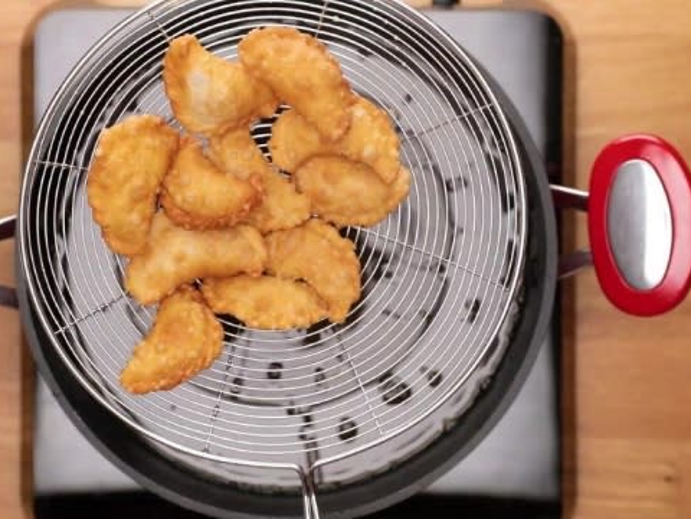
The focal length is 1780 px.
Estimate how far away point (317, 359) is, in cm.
94.2
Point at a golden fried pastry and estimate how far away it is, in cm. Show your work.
Pixel: (130, 179)
Edges: (114, 251), (144, 116)
Apparent span = √((144 - 114)² + (251 - 116)²) = 138 px
Real span ≈ 6.9 cm
Distance from the camera = focal length × real span / apparent span = 1780 × 6.9 / 138 = 89.0 cm
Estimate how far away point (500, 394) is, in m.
0.928
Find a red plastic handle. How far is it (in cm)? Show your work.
Pixel: (678, 216)
Edges: (641, 136), (654, 315)
Apparent span = √((654 - 641)² + (315 - 136)²) = 179 px
Real span ≈ 8.7 cm
Distance from the camera = focal length × real span / apparent span = 1780 × 8.7 / 179 = 86.5 cm
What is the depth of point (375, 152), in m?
0.902
